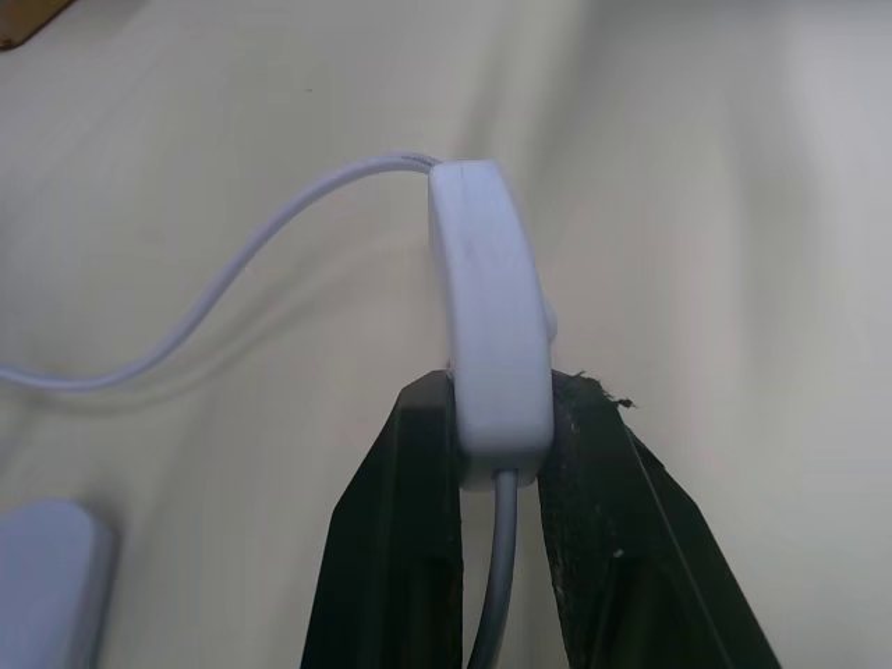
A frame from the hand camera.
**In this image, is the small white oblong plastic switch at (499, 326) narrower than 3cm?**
yes

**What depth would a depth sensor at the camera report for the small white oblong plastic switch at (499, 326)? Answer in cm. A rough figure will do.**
about 8cm

